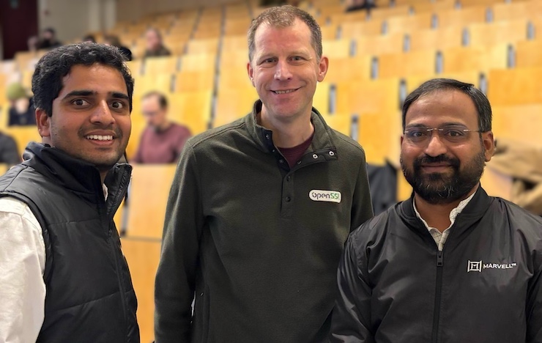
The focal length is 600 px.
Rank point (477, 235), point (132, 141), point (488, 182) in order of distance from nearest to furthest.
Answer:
point (477, 235) < point (488, 182) < point (132, 141)

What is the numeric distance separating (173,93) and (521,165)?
189cm

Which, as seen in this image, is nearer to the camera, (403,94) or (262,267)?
(262,267)

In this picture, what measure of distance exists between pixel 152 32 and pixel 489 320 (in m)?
3.64

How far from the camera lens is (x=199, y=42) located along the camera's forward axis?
14.0ft

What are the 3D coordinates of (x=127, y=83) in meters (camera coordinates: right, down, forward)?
(-0.21, -0.13, 0.89)

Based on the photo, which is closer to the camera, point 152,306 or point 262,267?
point 262,267

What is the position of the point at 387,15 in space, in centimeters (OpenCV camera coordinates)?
(79, -106, 409)

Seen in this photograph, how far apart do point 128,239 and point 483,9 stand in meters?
2.54

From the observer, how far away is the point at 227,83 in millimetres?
3254

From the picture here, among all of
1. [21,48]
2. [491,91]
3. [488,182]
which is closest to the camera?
[488,182]

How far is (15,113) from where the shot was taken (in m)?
3.45

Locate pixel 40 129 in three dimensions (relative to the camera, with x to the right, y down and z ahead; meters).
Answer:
(-0.32, -0.06, 0.84)

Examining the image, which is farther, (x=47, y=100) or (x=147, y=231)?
(x=147, y=231)

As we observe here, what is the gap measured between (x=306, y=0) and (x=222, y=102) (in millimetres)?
2805

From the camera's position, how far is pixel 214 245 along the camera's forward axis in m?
0.97

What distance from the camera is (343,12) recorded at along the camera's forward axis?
15.0ft

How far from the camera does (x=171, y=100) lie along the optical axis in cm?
299

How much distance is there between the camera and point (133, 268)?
201 cm

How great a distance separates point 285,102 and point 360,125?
1.32 meters

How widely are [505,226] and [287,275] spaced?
0.32 metres

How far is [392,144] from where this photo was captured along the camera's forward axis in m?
2.16

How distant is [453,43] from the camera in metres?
3.10
